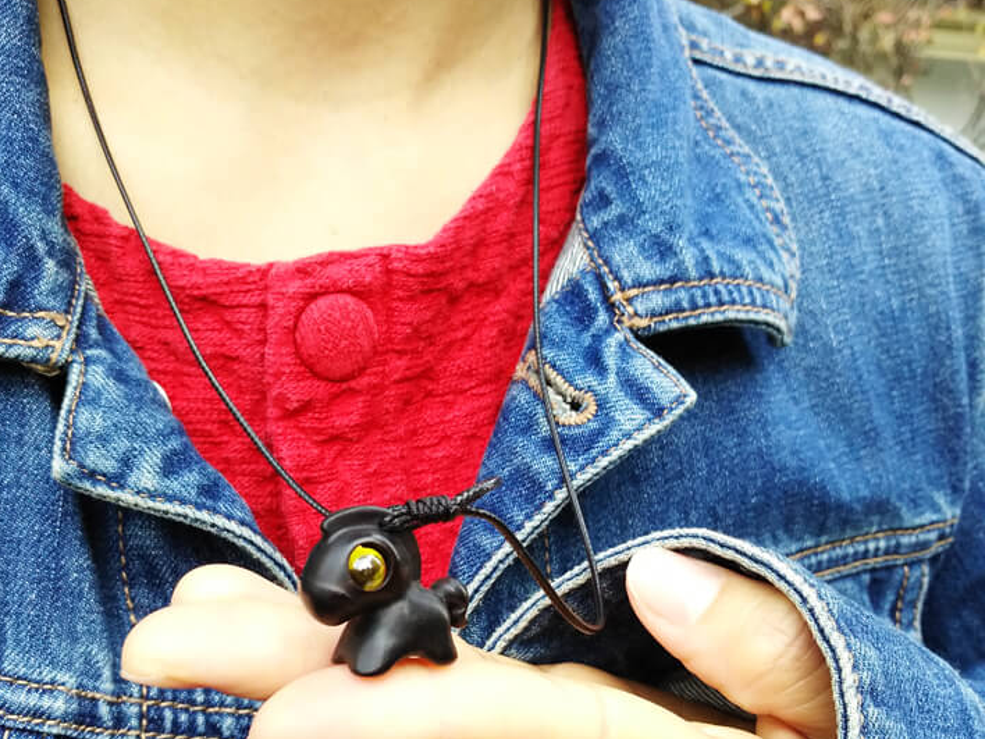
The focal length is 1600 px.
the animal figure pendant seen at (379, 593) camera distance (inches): 11.4
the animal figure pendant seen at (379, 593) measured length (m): 0.033
